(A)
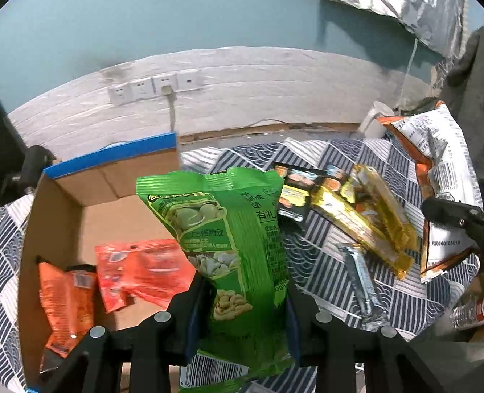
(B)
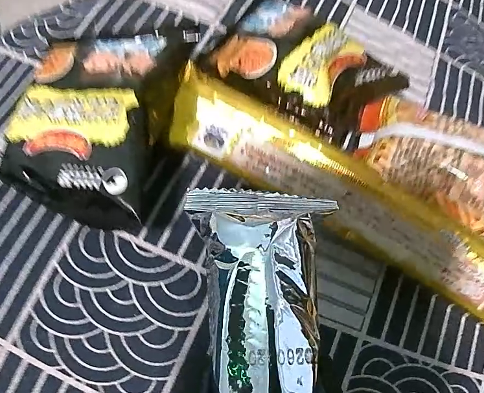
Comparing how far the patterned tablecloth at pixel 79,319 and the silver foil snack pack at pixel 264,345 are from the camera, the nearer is the silver foil snack pack.
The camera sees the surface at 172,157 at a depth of 21 cm.
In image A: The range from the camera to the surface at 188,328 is 7 cm.
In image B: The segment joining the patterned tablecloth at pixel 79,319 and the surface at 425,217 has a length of 16 cm.
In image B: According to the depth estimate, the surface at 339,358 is 17 cm from the camera.
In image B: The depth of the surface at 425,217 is 16 cm.
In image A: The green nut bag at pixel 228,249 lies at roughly 9 cm from the camera.
